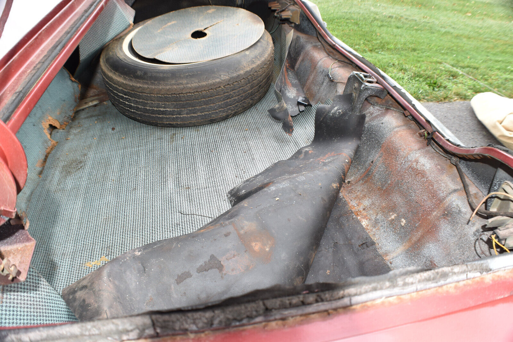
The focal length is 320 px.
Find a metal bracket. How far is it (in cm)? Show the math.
Location: (363, 89)
Endpoints: (343, 89), (384, 89)
Size in pixels = 384 − 343 = 41 px
Actual size ≈ 13.0 cm
Distance = focal length × actual size ÷ size in pixels = 320 × 13.0 ÷ 41 = 101.5 cm
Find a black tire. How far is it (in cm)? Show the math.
Location: (184, 84)
Endpoints: (106, 86), (269, 81)
Size in pixels = √((269 − 106)² + (86 − 81)²) = 163 px
Actual size ≈ 64.2 cm
Distance = focal length × actual size ÷ size in pixels = 320 × 64.2 ÷ 163 = 126.0 cm
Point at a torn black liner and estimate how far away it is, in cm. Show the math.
Location: (239, 234)
Endpoints: (80, 319), (383, 95)
Size in pixels = √((383 − 80)² + (319 − 95)²) = 377 px
Actual size ≈ 88.3 cm
Distance = focal length × actual size ÷ size in pixels = 320 × 88.3 ÷ 377 = 74.9 cm
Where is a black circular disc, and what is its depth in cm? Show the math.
Location: (197, 34)
Endpoints: (132, 42), (263, 25)
Size in pixels = √((263 − 132)² + (42 − 25)²) = 132 px
Actual size ≈ 58.1 cm
Distance = focal length × actual size ÷ size in pixels = 320 × 58.1 ÷ 132 = 140.8 cm
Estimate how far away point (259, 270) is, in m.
0.712
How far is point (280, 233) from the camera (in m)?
0.772
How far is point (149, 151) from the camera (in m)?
1.275
